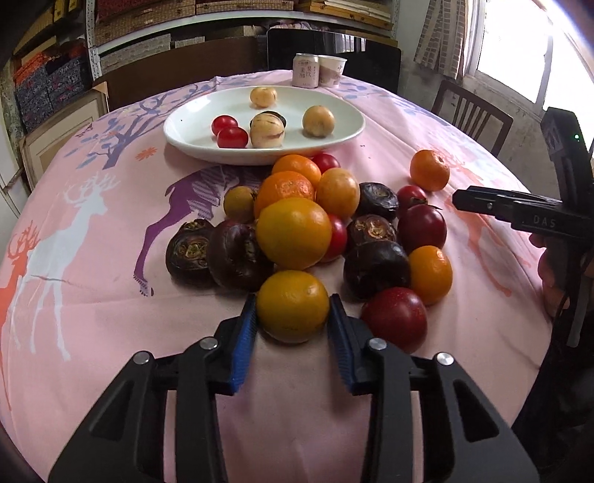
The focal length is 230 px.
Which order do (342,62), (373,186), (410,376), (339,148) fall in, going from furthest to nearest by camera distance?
(342,62)
(339,148)
(373,186)
(410,376)

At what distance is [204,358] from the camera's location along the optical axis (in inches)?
2.68

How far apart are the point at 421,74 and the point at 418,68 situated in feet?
0.170

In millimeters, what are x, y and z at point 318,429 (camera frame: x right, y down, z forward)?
(12, 92, 86)

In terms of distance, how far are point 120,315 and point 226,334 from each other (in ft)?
0.300

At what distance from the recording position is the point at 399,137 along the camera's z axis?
0.292 metres

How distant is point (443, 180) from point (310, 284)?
191mm

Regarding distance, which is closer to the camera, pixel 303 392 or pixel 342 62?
pixel 303 392

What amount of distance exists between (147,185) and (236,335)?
0.656ft

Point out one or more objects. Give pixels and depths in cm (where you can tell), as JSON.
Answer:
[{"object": "cloth", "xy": [92, 297]}, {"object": "plate", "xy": [193, 137], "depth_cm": 24.4}]

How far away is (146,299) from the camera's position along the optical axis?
125mm

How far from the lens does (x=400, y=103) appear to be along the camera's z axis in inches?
15.96

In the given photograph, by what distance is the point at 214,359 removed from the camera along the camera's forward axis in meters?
0.072

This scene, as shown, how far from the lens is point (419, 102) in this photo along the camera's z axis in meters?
1.250

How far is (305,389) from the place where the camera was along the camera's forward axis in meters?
0.100

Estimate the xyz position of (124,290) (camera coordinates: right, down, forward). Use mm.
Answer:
(-118, 32, 126)

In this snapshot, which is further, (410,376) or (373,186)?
(373,186)

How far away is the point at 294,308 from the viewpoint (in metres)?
0.100
